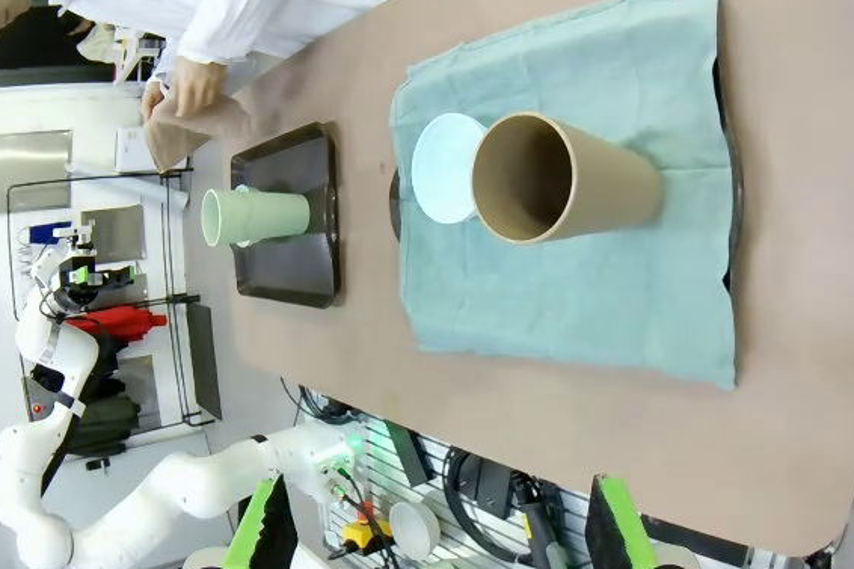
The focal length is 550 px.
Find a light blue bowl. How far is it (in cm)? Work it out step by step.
Pixel: (444, 156)
Edges: (438, 220), (454, 113)
Size in pixels = sqrt((454 - 438)**2 + (220 - 113)**2) = 108 px
Real size ~ 11.2 cm
Depth = focal length * real size / size in pixels = 550 * 11.2 / 108 = 57.0 cm
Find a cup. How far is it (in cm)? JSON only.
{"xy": [242, 216], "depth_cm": 76.0}
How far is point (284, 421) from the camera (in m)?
3.067
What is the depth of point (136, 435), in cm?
402.3
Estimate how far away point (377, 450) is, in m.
1.080
